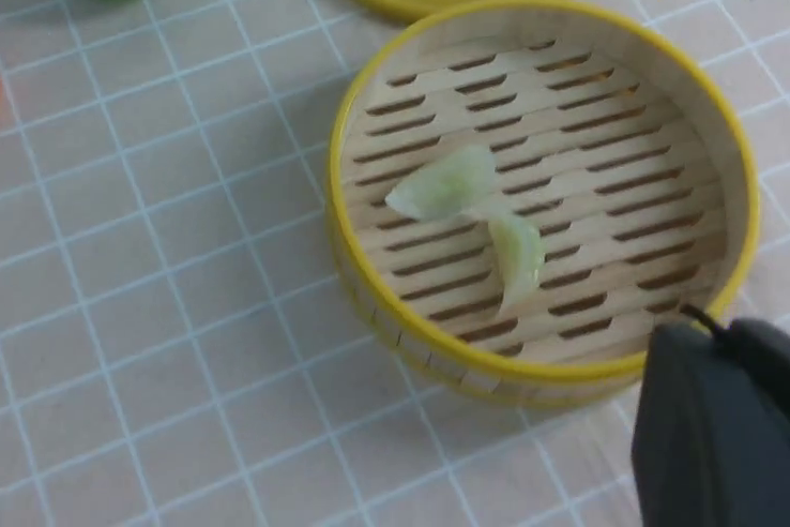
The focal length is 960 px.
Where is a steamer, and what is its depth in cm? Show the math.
Pixel: (335, 183)
Edges: (368, 321), (700, 69)
Span in pixels = sqrt((700 - 368)^2 + (321 - 69)^2) = 417 px
Actual span ≈ 22.5 cm
Depth = focal length * actual span / span in pixels = 960 * 22.5 / 417 = 51.8 cm
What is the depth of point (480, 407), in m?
0.51
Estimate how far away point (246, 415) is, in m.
0.51
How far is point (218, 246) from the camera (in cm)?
54.7
